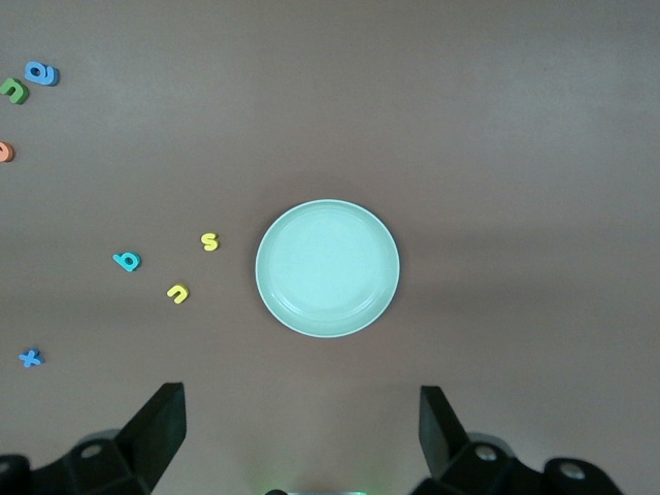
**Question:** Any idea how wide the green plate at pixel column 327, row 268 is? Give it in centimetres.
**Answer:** 19.9 centimetres.

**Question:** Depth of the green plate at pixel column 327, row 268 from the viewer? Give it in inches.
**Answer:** 22.5 inches.

